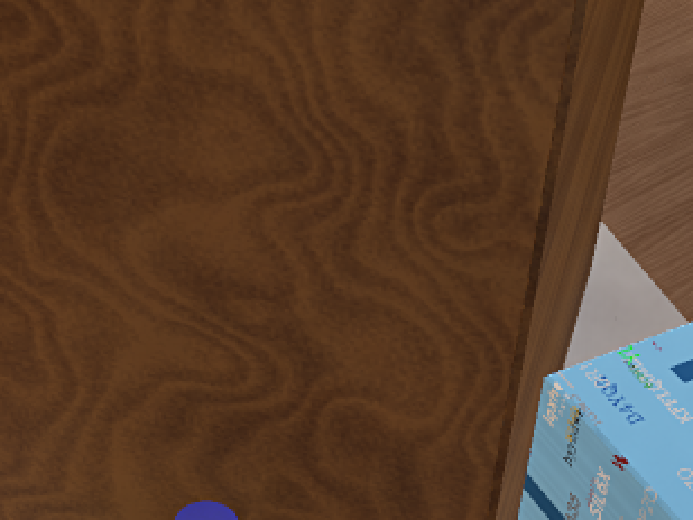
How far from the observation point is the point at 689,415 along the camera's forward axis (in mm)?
407

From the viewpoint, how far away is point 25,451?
0.87 metres

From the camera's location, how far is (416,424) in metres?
0.80

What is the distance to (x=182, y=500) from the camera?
2.826ft

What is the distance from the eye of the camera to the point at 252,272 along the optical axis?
2.526ft

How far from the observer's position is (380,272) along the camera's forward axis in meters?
0.75

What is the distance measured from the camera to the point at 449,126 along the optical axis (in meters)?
0.70

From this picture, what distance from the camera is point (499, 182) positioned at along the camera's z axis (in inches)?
28.07
